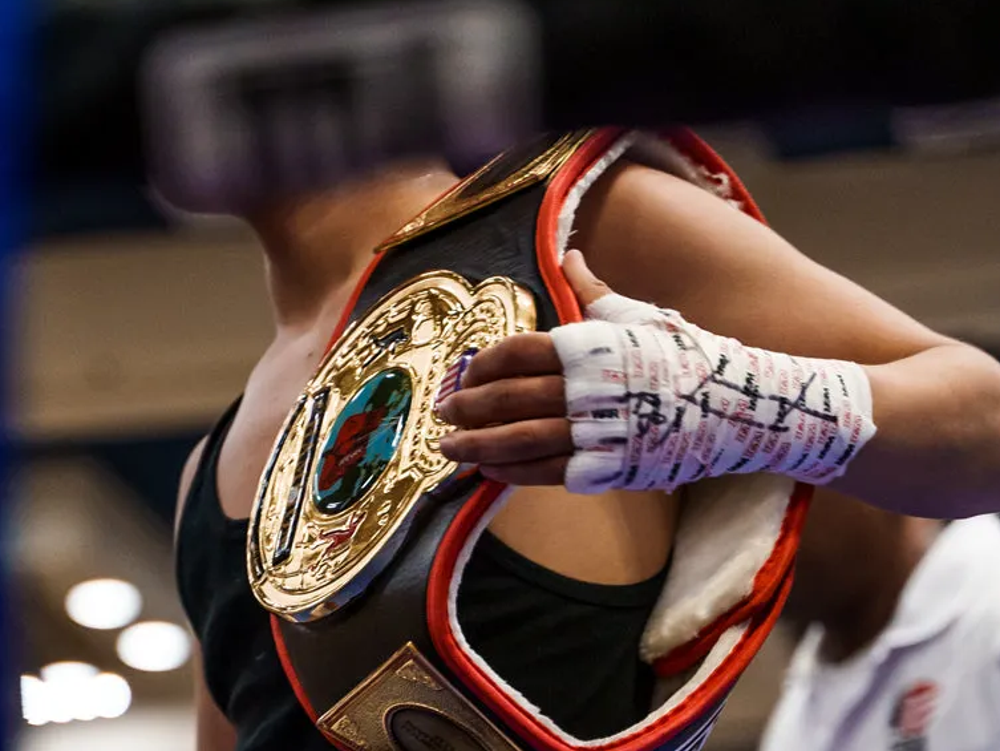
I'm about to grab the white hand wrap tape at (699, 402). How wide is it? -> about 8 centimeters
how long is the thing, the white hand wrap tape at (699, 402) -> about 15 centimeters
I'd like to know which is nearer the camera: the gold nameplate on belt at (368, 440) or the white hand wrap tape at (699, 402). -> the white hand wrap tape
